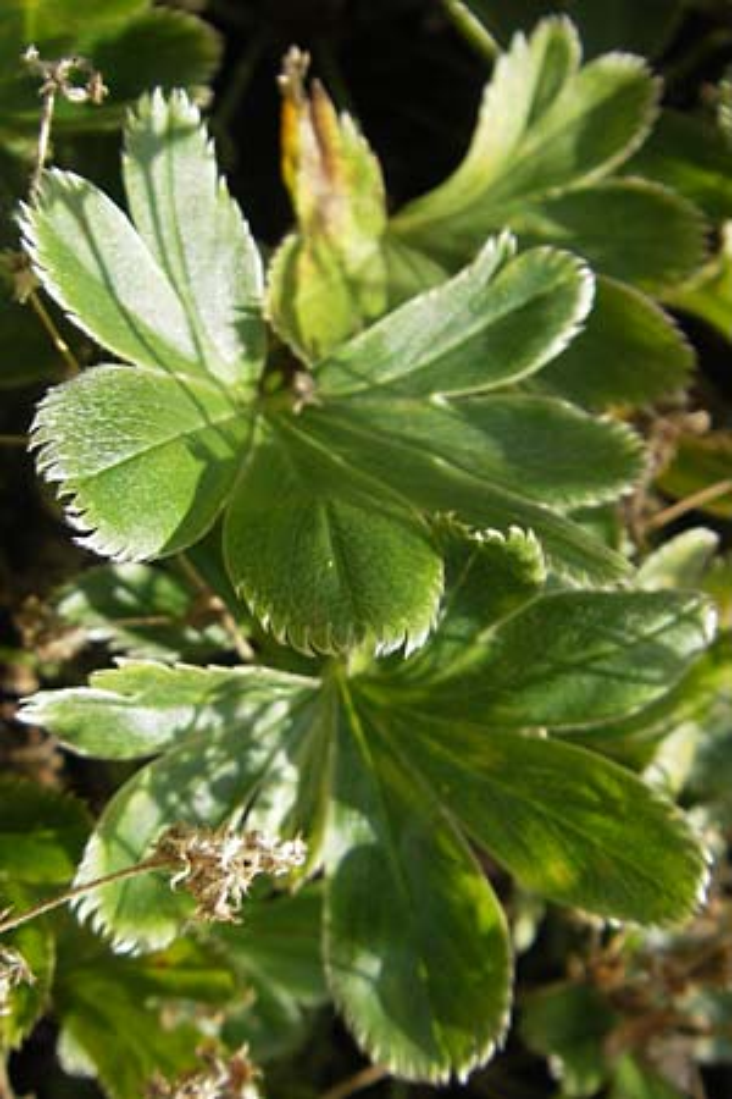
### What would the leaf blade seen at (196, 233) measure tip to tip (m)? Format: JSON
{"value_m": 0.020}

### How far from the camera would you say the dried flower cluster seen at (223, 865) is (m)? Format: JSON
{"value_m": 0.136}

